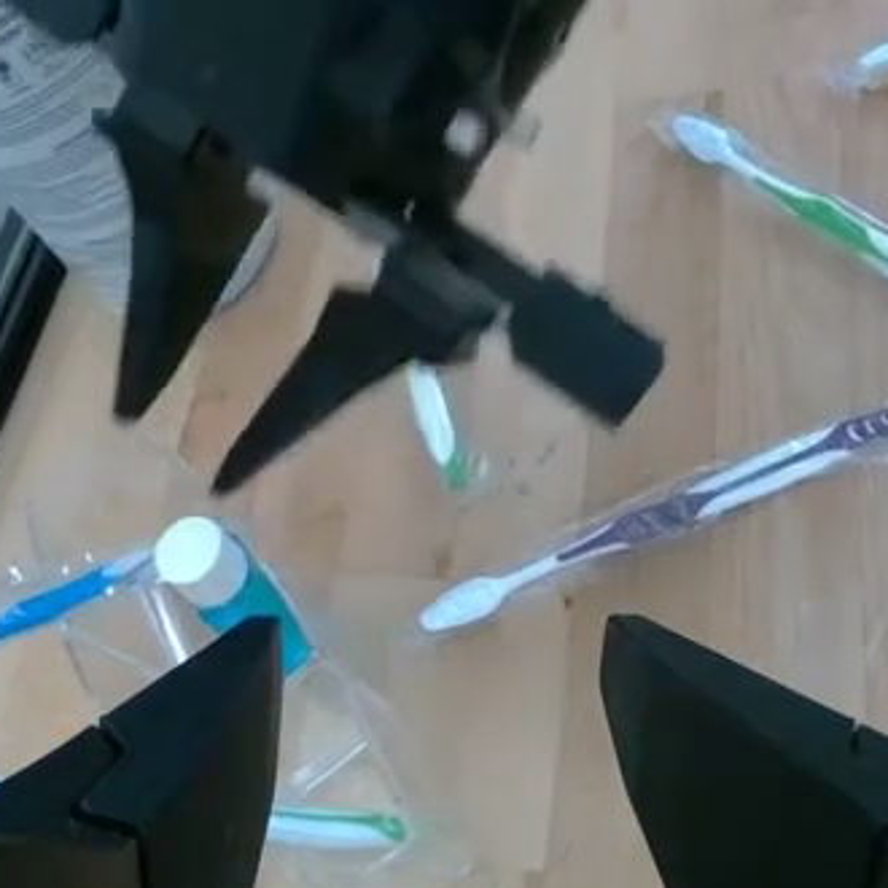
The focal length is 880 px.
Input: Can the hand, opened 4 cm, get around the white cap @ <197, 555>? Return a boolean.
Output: true
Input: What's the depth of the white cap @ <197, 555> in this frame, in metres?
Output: ~0.261 m
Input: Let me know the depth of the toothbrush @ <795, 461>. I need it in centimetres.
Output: ~30.6 cm
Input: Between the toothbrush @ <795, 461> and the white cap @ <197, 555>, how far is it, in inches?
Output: ~8.2 in
